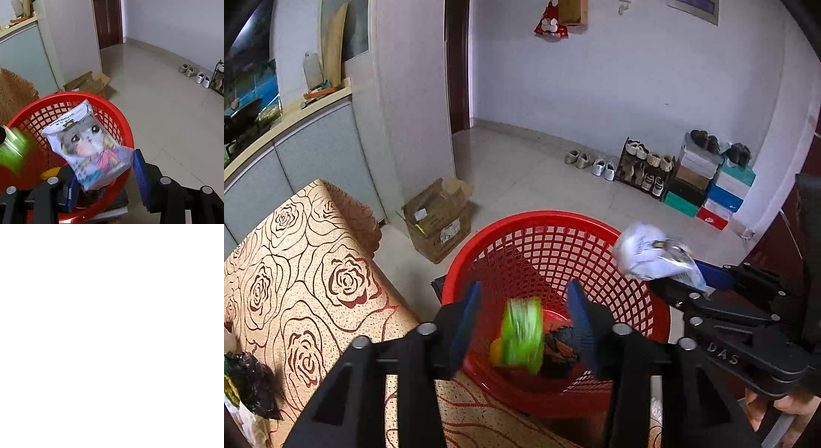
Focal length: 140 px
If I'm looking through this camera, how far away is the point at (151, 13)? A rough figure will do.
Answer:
approx. 151 centimeters
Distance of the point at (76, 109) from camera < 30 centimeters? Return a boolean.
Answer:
true
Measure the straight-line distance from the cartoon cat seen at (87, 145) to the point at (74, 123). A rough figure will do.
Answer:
approx. 2 centimeters
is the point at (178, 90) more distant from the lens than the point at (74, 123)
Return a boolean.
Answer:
true
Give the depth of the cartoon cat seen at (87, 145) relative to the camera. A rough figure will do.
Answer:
approx. 9 centimeters
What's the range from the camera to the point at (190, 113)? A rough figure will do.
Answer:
approx. 105 centimeters
